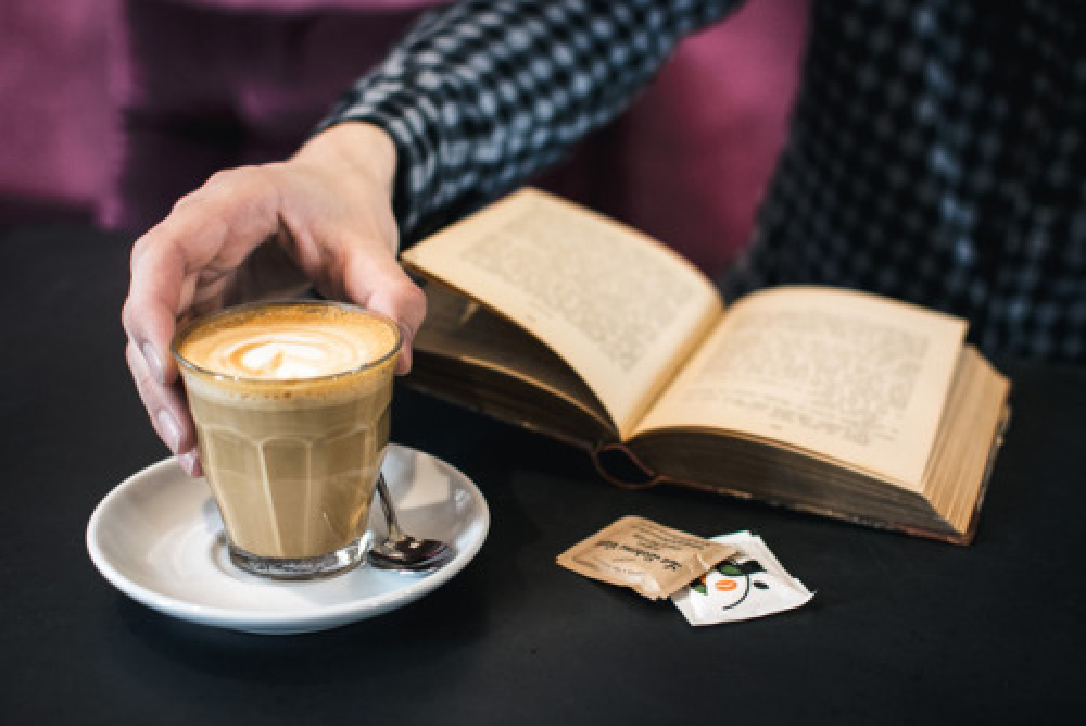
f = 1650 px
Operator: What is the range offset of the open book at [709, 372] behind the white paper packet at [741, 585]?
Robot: Around 0.120 m
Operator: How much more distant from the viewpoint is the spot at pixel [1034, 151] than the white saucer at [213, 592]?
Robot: Around 0.348 m
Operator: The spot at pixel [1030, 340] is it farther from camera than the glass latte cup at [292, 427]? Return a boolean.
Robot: True
